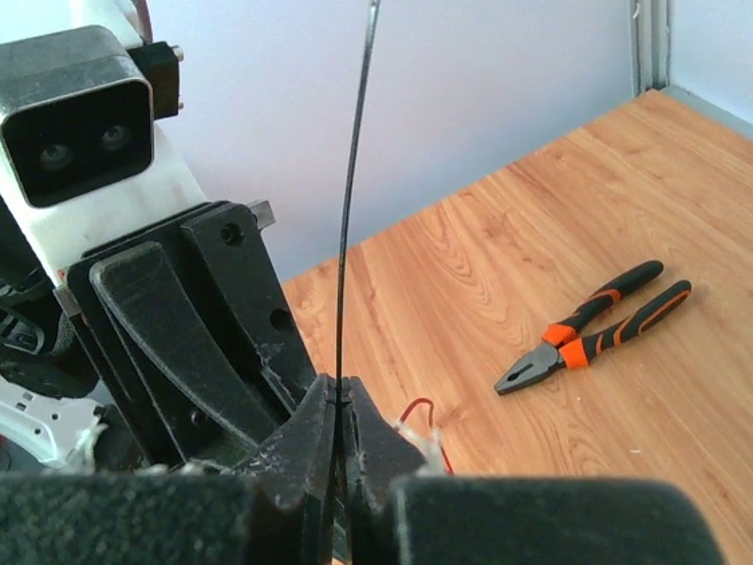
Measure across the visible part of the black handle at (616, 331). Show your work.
True size ≈ 12.7 cm
Edges: (566, 361), (690, 290)
Apparent size = √((690 − 566)² + (361 − 290)²) = 143 px
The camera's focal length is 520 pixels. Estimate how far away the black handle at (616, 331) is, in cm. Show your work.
Distance = focal length × true size / apparent size = 520 × 12.7 / 143 = 46.2 cm
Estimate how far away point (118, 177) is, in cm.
16.8
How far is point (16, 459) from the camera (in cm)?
71.0
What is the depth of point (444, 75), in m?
0.66
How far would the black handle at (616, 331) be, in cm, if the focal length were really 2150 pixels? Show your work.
Distance = focal length × true size / apparent size = 2150 × 12.7 / 143 = 190.9 cm
